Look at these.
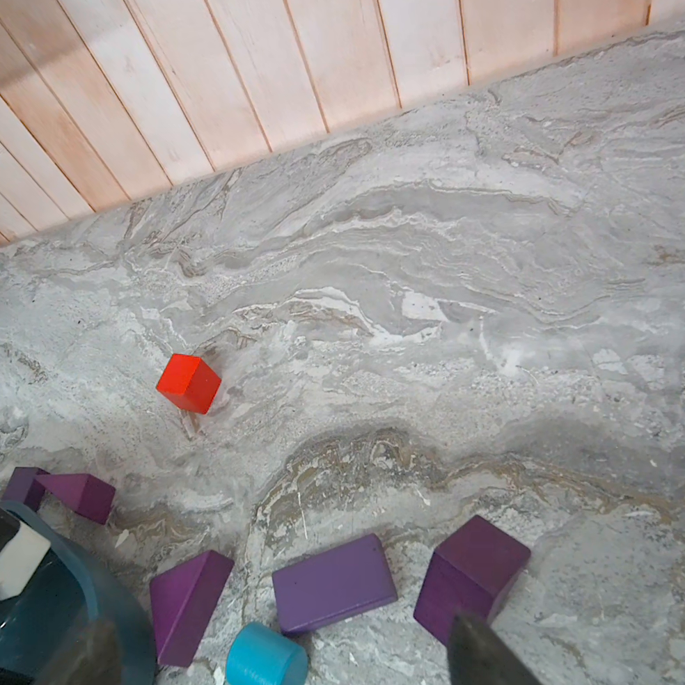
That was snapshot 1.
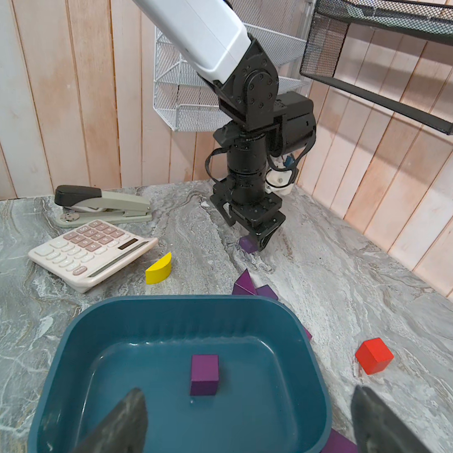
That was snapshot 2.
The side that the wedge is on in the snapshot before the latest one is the left.
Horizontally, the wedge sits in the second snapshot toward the right.
